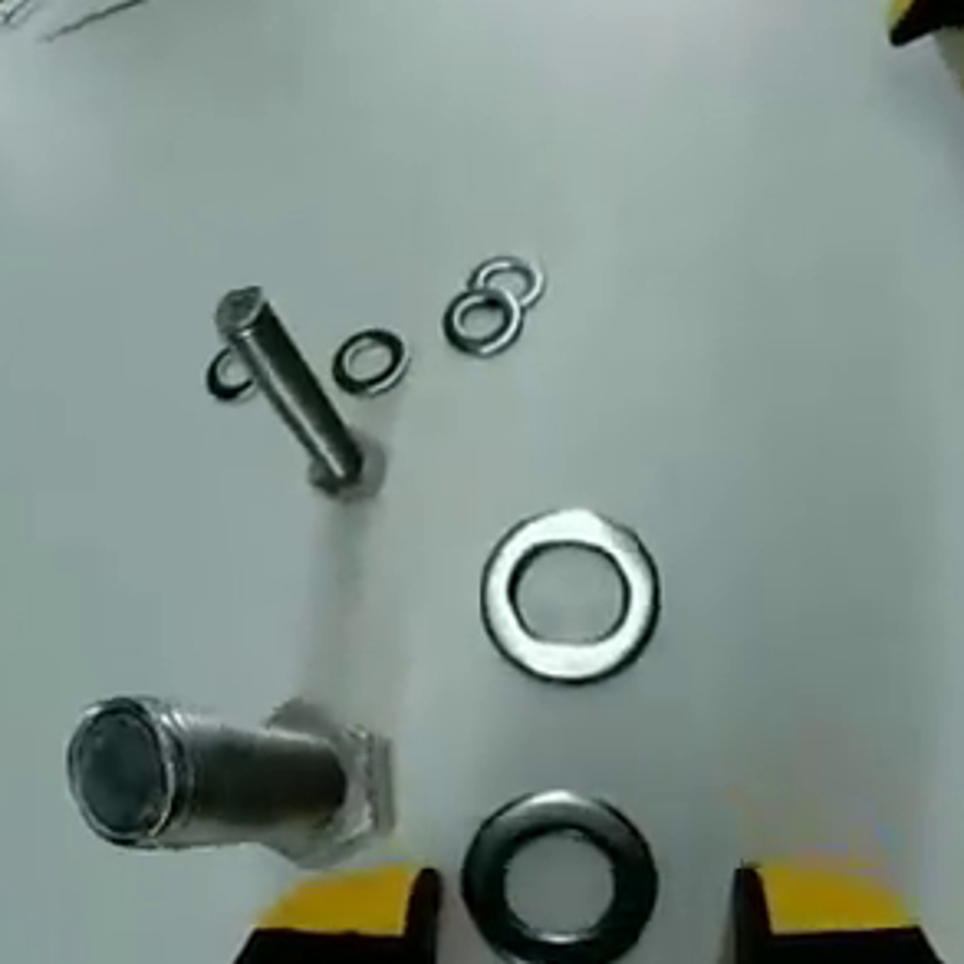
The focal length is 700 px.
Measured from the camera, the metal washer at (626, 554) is 144 millimeters away.
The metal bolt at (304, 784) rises 68 millimeters from the tabletop.
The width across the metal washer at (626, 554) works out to 36 millimeters.
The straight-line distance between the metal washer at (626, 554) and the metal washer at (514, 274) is 82 millimeters.
